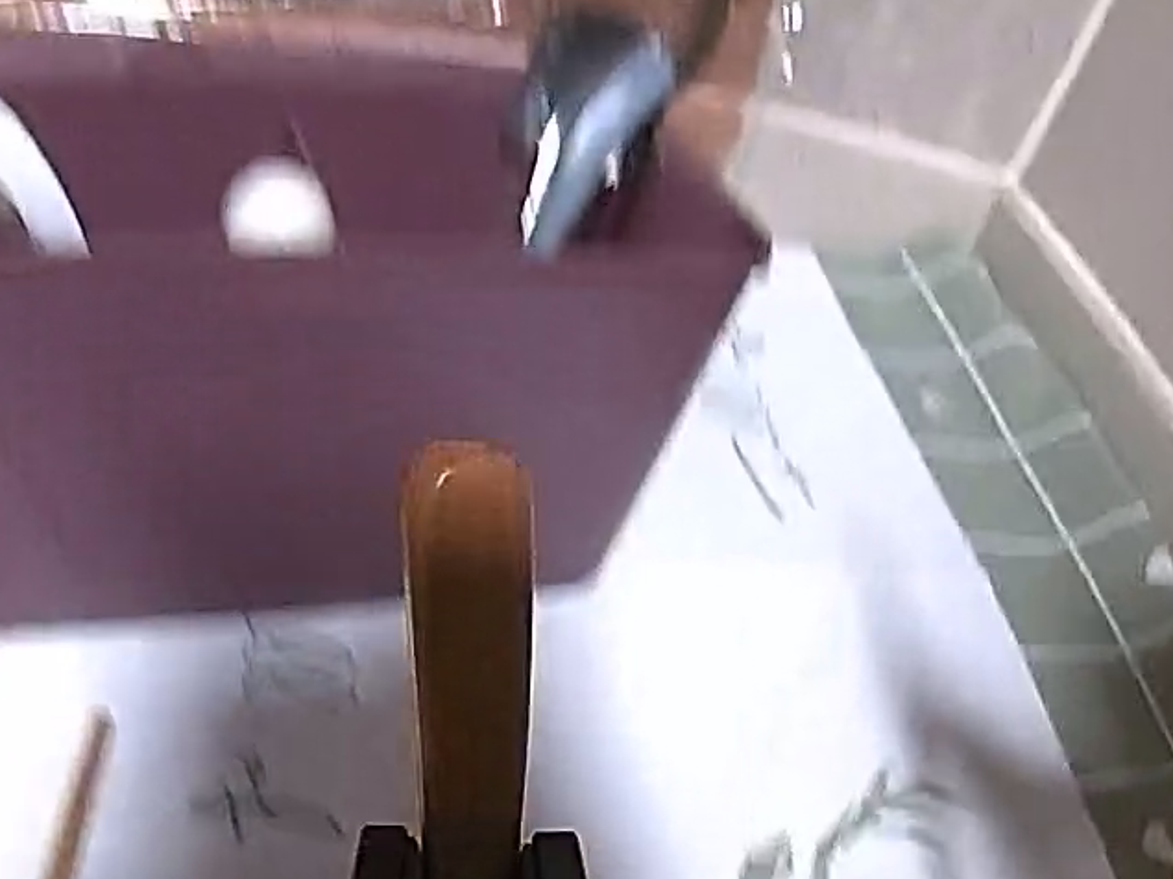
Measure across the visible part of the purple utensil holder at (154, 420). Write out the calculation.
True span: about 13.3 cm
Opposite edges: (289, 48), (330, 602)
Span in the image = sqrt((330 - 289)^2 + (602 - 48)^2) = 556 px
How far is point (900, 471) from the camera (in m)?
0.376
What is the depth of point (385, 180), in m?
0.270
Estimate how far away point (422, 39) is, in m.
0.389
